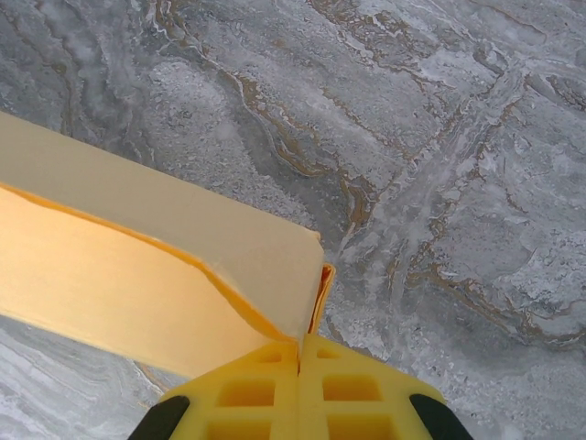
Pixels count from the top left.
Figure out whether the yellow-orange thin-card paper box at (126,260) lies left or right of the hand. left
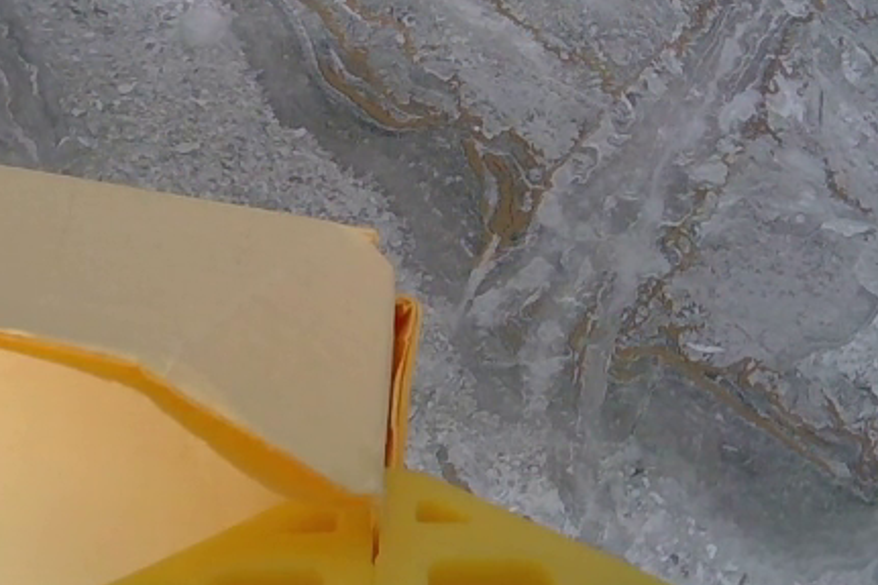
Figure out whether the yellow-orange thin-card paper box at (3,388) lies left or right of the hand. left
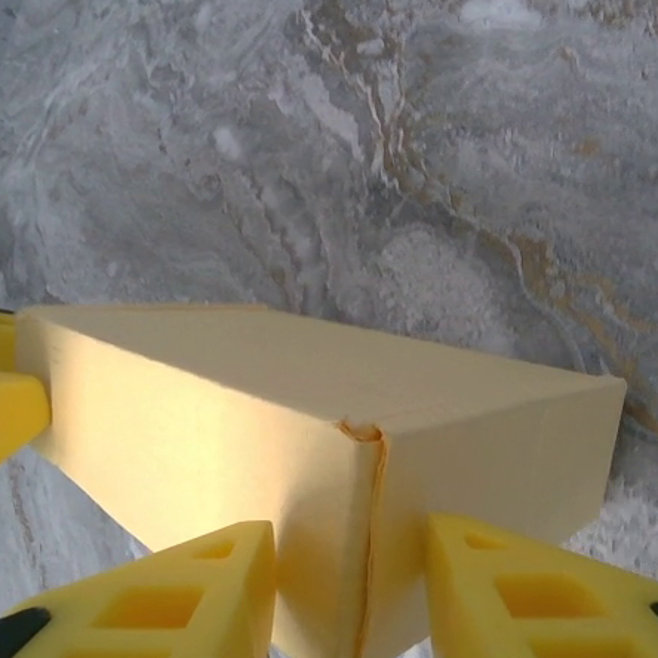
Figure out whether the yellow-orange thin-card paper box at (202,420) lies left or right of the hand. left
